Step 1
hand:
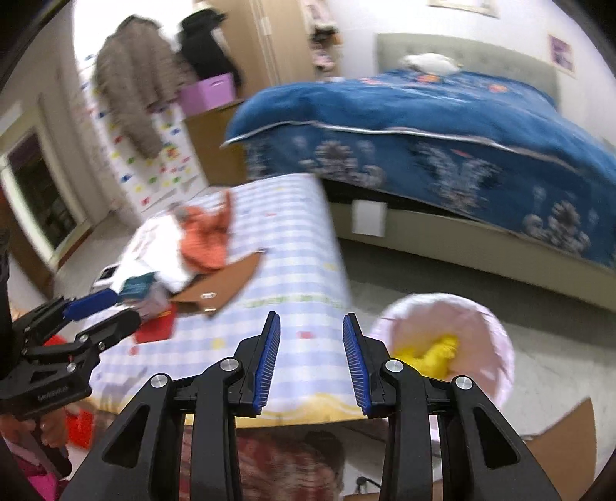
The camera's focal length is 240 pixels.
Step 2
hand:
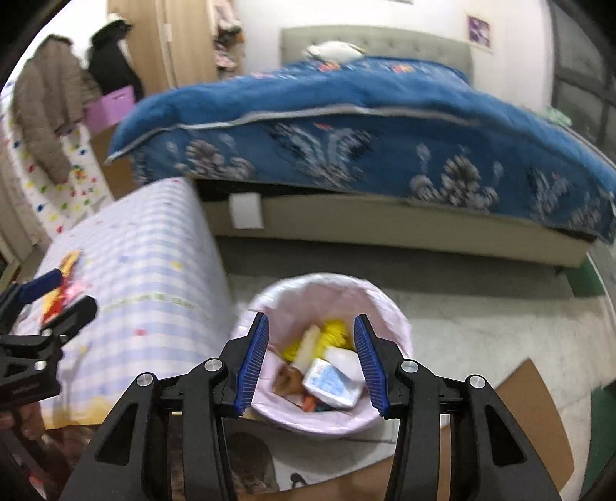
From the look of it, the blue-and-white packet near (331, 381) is 387 millimeters from the camera.
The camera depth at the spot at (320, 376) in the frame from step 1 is 200 millimeters.
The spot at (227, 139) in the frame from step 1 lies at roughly 561 millimeters from the camera.
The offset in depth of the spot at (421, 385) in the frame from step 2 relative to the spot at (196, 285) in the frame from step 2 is -248 millimeters.
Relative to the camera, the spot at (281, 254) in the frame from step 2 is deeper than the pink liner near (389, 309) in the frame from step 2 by 488 millimeters.
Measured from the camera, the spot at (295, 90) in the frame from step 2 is 379 millimeters away.
